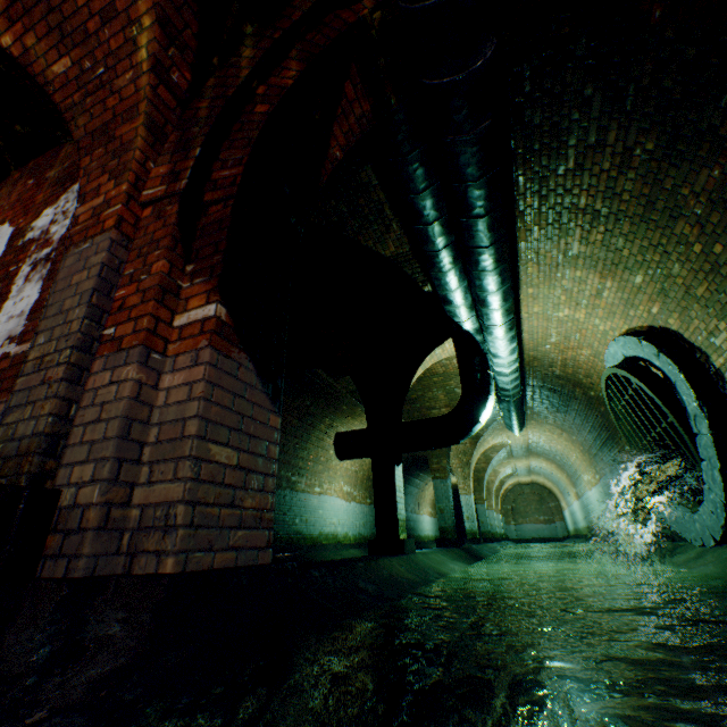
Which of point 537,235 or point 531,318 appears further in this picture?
point 531,318

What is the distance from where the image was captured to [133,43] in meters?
2.56

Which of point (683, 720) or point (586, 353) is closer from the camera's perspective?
point (683, 720)

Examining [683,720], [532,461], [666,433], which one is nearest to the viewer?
[683,720]

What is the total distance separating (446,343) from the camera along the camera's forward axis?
804cm

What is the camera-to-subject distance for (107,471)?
1.55 metres

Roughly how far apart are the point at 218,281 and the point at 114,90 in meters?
1.92

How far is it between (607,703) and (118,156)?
4.14 m

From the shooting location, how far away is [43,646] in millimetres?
1177

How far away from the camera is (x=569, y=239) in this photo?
539 centimetres

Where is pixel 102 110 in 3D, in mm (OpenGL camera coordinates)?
(-1929, 1870, -2689)

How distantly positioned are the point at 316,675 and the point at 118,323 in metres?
1.99

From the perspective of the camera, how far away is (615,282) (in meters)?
5.61

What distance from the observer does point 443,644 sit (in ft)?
6.85

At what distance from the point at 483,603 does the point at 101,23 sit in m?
5.63

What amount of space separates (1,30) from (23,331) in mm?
2407

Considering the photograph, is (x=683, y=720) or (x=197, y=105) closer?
(x=683, y=720)

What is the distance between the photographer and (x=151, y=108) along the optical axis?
2.55m

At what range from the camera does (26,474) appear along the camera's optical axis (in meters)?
1.63

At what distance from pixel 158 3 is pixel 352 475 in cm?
1560

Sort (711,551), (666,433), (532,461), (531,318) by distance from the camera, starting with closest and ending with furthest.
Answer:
(711,551)
(666,433)
(531,318)
(532,461)

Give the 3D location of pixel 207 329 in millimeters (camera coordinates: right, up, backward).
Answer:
(-825, 177, -1920)

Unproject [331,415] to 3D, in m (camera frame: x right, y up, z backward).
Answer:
(-1.13, -1.80, -12.66)
